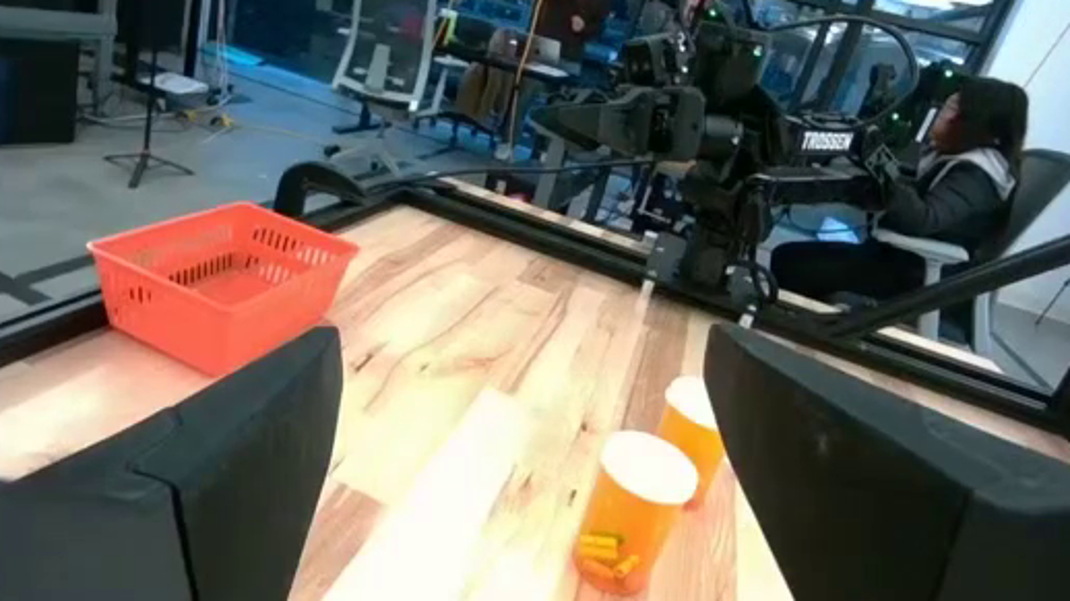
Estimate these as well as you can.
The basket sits 502 mm from the camera.
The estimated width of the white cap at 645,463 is 44 mm.
